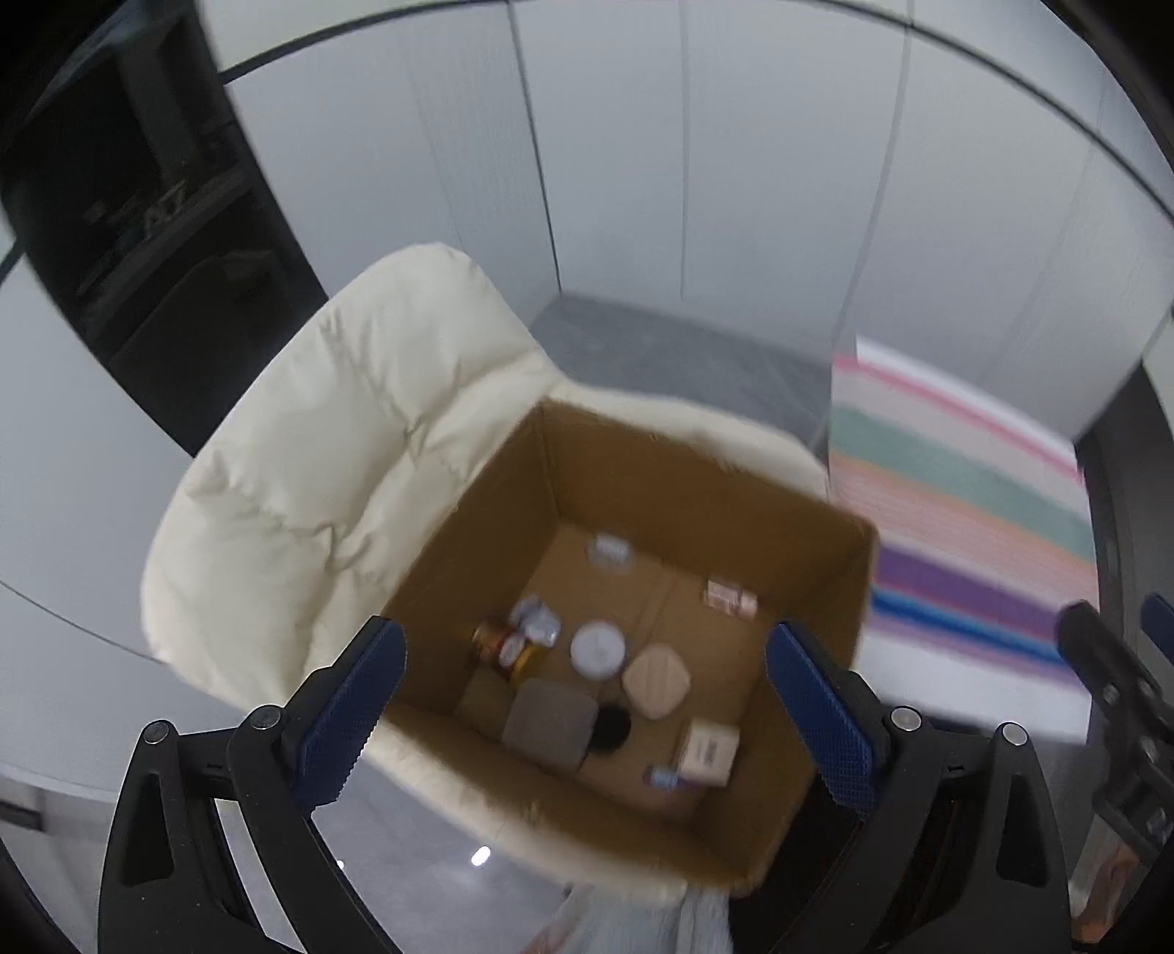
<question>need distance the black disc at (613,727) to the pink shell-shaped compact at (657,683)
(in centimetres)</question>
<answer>Around 6.3 centimetres, point to point.</answer>
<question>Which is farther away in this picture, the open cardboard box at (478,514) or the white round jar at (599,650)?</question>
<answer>The white round jar is further away.</answer>
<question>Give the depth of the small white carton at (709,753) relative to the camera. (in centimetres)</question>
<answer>Roughly 36.1 centimetres.</answer>
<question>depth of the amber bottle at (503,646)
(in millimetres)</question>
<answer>I'd say 418 millimetres.</answer>
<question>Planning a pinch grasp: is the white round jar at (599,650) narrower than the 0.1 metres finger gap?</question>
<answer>Yes.</answer>
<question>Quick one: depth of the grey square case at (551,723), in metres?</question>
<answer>The depth is 0.400 metres.</answer>
